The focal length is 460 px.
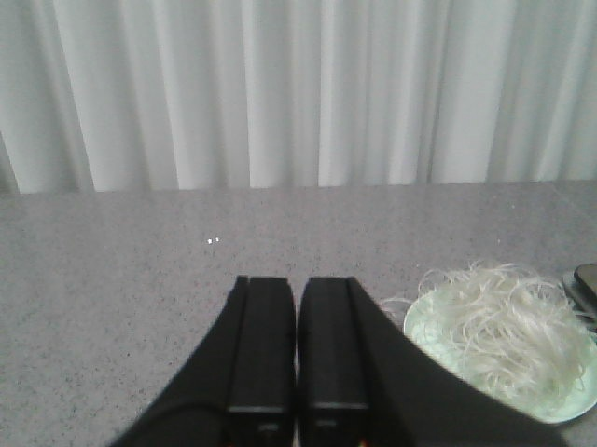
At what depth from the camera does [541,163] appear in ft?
2.739

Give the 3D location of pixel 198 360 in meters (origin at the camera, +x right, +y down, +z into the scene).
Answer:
(-0.018, 0.028, 0.080)

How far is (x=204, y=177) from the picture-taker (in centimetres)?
85.1

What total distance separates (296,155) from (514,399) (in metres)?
0.548

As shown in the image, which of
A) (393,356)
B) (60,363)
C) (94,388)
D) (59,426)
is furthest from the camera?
(60,363)

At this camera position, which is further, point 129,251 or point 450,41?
point 450,41

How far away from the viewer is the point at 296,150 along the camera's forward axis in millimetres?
838

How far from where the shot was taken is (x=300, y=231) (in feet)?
2.293

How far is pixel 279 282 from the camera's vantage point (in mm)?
111

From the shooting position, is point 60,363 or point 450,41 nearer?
point 60,363

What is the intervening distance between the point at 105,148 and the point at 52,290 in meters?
0.312

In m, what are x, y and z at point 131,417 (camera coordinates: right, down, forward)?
(-0.152, 0.195, 0.419)

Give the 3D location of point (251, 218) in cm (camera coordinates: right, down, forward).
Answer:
(-7.8, 2.5, 74.2)

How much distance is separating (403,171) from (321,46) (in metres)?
0.269

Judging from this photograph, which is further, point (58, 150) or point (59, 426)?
point (58, 150)

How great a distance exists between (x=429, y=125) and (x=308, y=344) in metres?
0.779

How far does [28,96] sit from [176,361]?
57.3 cm

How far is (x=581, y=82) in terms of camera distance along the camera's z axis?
767mm

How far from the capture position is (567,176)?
85.1 cm

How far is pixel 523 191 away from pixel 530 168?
72mm

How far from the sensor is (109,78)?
771 millimetres

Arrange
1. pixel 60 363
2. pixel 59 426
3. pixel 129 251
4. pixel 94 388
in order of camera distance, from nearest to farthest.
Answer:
pixel 59 426
pixel 94 388
pixel 60 363
pixel 129 251

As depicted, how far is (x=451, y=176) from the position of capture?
33.47 inches
